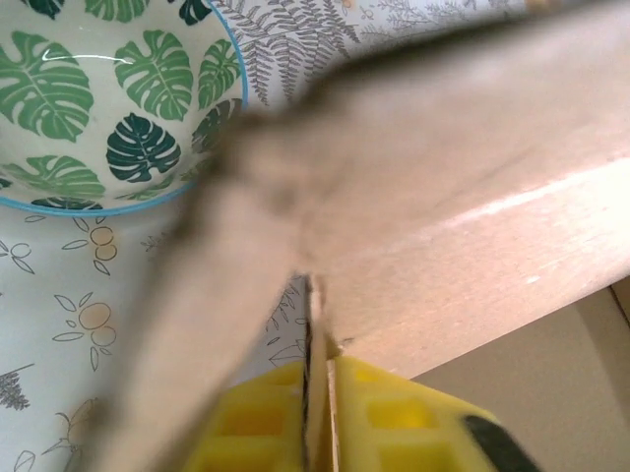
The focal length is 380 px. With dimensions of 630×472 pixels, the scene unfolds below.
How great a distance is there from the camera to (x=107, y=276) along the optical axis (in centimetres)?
17.7

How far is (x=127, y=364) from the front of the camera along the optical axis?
172 millimetres

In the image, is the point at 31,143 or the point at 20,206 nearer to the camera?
the point at 20,206

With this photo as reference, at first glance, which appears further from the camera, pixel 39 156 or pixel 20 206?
pixel 39 156

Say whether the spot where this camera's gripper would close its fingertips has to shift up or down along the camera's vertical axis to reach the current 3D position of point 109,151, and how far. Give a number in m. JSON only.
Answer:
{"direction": "up", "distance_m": 0.074}

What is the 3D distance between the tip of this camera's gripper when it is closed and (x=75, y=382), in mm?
129

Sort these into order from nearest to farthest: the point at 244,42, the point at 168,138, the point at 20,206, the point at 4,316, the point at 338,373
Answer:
1. the point at 338,373
2. the point at 20,206
3. the point at 4,316
4. the point at 168,138
5. the point at 244,42

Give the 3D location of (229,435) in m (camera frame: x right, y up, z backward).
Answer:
(-0.015, -0.033, -0.063)

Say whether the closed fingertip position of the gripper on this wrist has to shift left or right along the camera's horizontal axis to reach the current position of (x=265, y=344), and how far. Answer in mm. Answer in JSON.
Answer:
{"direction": "left", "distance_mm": 30}

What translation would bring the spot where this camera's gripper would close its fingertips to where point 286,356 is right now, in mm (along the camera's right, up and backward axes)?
(-19, -29, -110)

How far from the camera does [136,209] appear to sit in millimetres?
138

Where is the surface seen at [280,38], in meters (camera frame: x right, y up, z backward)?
(-0.025, 0.131, -0.252)

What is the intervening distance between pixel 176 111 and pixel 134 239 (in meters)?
0.07

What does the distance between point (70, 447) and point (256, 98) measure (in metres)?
0.20

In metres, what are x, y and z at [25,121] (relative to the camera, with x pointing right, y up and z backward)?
(-0.129, 0.051, -0.167)

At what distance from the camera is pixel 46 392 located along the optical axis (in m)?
0.16

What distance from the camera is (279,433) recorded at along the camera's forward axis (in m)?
0.06

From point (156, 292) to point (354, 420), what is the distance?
146 millimetres

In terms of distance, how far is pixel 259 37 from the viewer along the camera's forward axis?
24.5cm

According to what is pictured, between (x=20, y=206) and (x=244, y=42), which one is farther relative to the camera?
(x=244, y=42)

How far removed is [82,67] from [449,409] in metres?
0.21

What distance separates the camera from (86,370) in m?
0.17

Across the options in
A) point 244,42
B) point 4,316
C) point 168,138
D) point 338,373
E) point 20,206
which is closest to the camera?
point 338,373

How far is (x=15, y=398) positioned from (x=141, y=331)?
5.1cm

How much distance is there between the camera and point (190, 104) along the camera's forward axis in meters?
0.19

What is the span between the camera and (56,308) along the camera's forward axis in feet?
0.54
